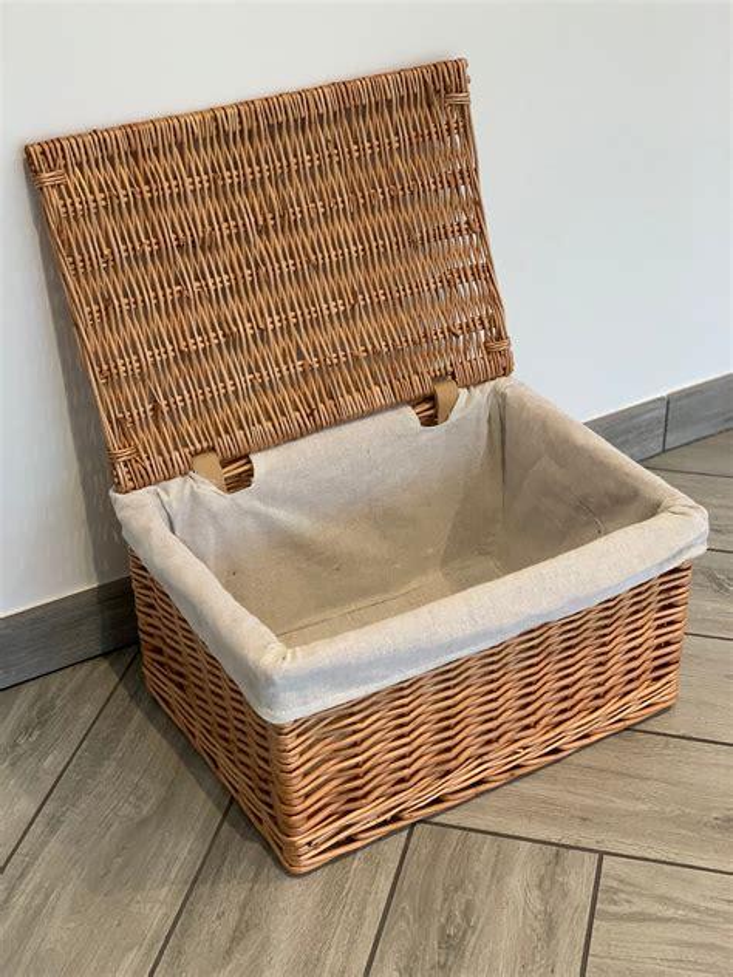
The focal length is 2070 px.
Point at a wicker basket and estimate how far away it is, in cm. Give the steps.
Position in the image: (299, 347)
Opposite edges: (218, 112), (453, 798)
Size in pixels = sqrt((453 - 218)^2 + (798 - 112)^2) = 725 px
Real size: about 63.9 cm
Depth = focal length * real size / size in pixels = 2070 * 63.9 / 725 = 182.4 cm
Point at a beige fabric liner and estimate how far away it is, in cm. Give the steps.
Position in the image: (405, 546)
Opposite edges: (164, 588), (688, 500)
Size in pixels = sqrt((688 - 164)^2 + (588 - 500)^2) = 531 px
Real size: about 49.1 cm
Depth = focal length * real size / size in pixels = 2070 * 49.1 / 531 = 191.4 cm
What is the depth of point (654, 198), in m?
2.13
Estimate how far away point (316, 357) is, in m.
1.89
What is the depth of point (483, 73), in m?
1.94
